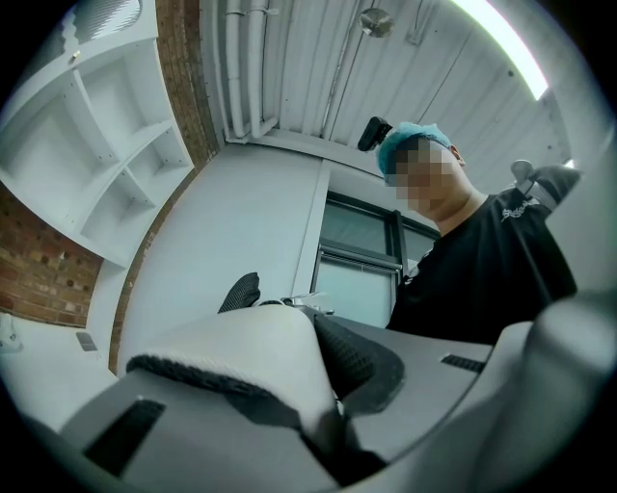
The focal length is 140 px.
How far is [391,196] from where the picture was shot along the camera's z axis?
1540 millimetres

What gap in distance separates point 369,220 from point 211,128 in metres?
1.968

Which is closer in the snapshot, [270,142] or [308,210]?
[308,210]

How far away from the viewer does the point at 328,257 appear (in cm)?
125.4

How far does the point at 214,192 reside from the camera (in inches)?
39.49

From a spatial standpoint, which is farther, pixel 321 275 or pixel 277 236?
pixel 321 275

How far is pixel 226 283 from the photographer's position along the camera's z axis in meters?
0.760

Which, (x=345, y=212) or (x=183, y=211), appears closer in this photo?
(x=183, y=211)

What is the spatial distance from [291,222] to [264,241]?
0.230m

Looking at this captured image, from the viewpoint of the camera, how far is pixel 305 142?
4.177 feet

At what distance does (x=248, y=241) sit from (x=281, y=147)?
1.137 metres

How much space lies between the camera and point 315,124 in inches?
49.52

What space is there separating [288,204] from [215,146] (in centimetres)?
103.0

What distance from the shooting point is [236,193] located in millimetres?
1033

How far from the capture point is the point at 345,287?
1.216 m

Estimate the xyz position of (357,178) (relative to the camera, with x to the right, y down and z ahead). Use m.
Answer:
(0.523, -0.715, 1.429)

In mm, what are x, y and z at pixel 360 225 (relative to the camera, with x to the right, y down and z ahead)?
(611, -233, 1647)

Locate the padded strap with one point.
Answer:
[240, 352]
